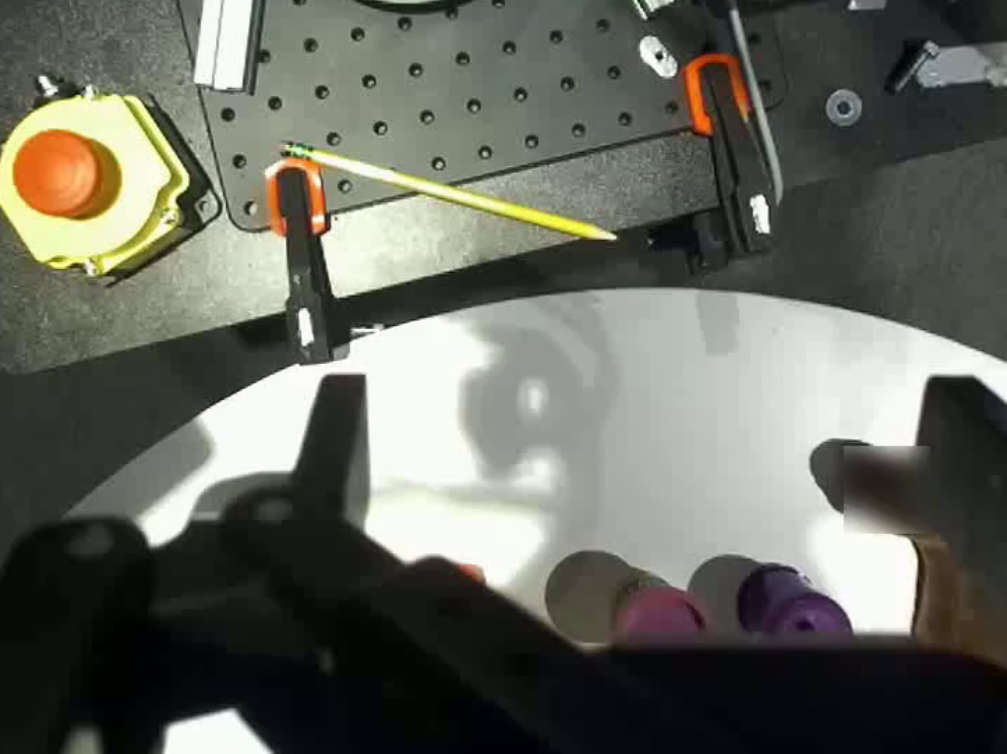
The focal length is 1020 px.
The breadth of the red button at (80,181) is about 4 centimeters.
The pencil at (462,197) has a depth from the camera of 54 centimeters.
